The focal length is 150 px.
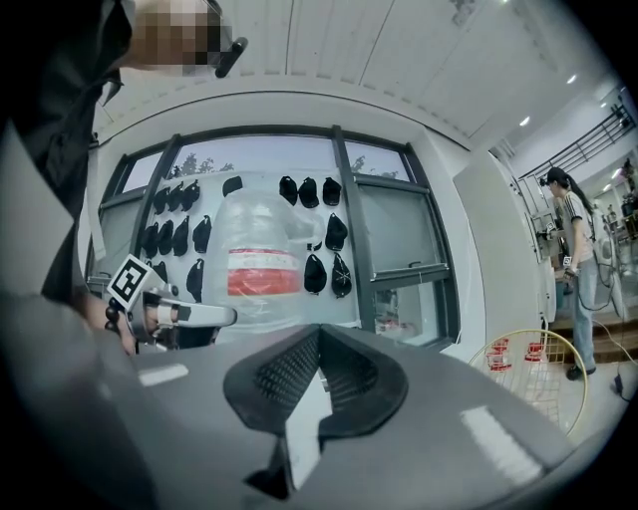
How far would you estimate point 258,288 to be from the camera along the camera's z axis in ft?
0.986

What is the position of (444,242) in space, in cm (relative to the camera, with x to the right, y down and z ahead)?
(107.6, -9.8, 113.7)

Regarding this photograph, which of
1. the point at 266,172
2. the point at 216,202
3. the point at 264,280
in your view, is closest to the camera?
the point at 264,280

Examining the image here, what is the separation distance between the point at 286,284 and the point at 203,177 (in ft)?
4.025

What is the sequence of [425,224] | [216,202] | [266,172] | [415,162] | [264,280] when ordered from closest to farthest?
[264,280] < [216,202] < [266,172] < [425,224] < [415,162]

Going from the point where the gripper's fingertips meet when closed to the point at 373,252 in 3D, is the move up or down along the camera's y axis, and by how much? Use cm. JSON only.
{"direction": "up", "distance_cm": 6.0}

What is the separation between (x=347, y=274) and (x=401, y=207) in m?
0.749

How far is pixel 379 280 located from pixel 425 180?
1.140 meters

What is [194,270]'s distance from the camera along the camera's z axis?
0.785 m

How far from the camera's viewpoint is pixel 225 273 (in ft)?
0.969

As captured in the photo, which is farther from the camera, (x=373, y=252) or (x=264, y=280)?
(x=373, y=252)

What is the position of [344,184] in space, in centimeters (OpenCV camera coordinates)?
(15.8, -51.9, 107.4)

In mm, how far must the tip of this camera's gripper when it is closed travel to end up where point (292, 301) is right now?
257

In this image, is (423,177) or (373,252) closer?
(373,252)

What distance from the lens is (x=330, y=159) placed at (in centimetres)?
119.4

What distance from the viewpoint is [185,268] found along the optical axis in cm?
79.4

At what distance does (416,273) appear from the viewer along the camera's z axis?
1.031m

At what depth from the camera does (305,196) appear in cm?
103.4

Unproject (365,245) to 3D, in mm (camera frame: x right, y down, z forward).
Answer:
(280, -53, 985)

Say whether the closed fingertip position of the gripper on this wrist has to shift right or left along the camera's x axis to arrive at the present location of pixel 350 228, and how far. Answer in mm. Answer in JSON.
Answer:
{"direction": "right", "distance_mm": 193}

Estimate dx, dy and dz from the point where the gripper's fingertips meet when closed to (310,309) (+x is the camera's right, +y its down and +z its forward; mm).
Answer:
(-75, 301, 816)

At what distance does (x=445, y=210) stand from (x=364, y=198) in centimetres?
77.3

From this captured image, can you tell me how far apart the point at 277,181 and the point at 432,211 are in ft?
4.471

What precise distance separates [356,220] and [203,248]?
3.400ft

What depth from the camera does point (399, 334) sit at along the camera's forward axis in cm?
102.5

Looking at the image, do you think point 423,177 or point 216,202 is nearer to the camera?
point 216,202

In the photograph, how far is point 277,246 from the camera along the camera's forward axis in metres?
0.344
